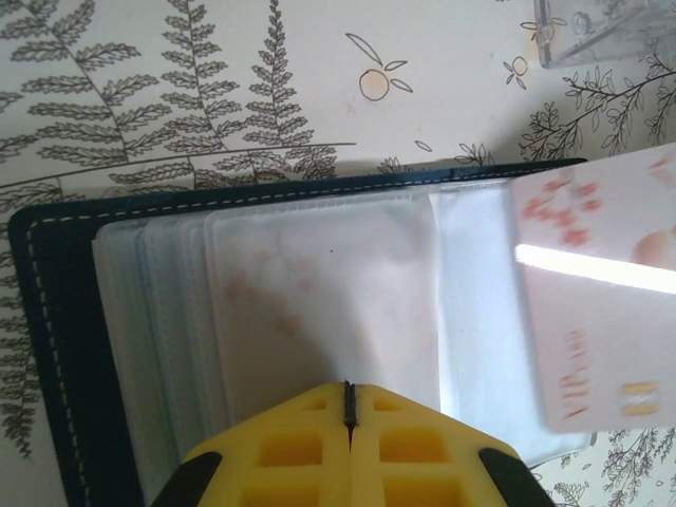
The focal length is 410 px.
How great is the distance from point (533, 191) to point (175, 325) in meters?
0.099

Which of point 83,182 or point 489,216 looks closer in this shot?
point 83,182

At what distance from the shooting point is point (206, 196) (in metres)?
0.090

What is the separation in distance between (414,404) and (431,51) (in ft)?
0.300

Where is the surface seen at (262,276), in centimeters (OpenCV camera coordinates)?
(-1.7, 0.5, 8.8)

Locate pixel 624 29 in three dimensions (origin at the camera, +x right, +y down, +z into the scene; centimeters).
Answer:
(10.0, -7.9, 14.3)

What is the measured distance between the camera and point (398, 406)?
0.078 m

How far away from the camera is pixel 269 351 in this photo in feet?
0.297

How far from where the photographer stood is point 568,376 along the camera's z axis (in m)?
0.127

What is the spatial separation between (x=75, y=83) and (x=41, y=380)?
0.059 meters

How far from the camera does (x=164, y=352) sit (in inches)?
3.32

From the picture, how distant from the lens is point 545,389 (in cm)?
12.8

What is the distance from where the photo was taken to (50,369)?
0.080 m

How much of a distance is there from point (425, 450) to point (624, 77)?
15.1cm

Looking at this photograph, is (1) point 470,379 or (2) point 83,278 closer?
(2) point 83,278

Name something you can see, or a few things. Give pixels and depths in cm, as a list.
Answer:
- sleeves [317, 296]: 9.3 cm
- card holder [53, 348]: 7.9 cm
- credit card [598, 296]: 11.9 cm

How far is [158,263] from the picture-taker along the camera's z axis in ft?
0.269

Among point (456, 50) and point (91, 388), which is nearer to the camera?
point (91, 388)
